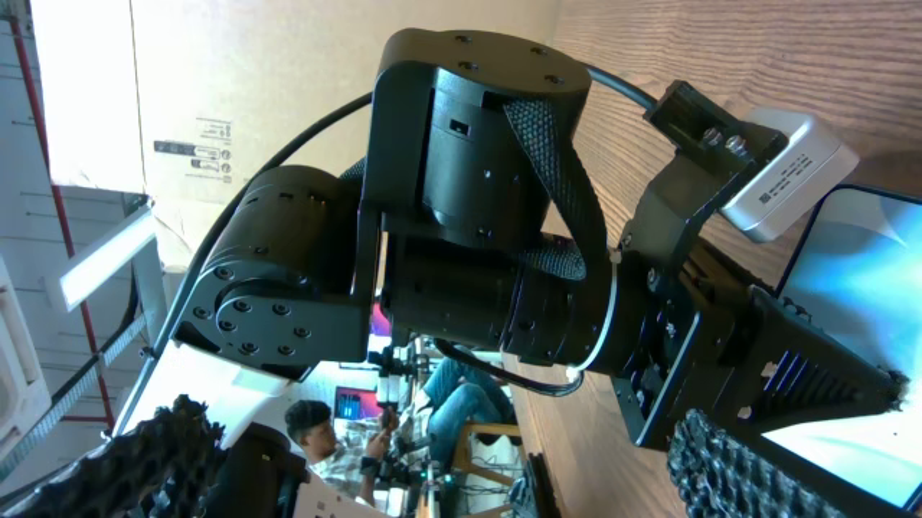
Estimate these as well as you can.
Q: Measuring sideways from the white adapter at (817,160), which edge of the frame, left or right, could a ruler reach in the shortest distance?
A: right
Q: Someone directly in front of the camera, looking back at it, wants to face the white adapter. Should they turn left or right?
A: left
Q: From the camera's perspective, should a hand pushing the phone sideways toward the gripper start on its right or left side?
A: right
